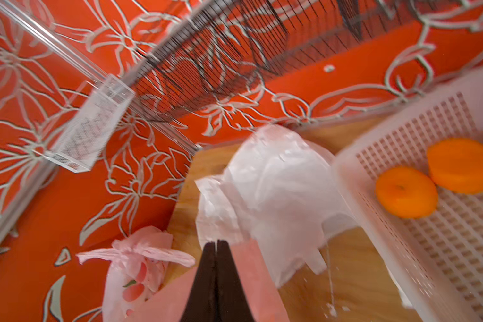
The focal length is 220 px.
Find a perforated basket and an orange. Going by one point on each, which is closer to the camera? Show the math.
Perforated basket: at (457, 256), depth ≈ 29.5 cm
Orange: at (406, 190), depth ≈ 32.7 cm
Comparison: 29.5 < 32.7
Closer to the camera: perforated basket
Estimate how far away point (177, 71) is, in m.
0.607
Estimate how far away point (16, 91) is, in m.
0.598
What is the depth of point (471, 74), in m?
0.311
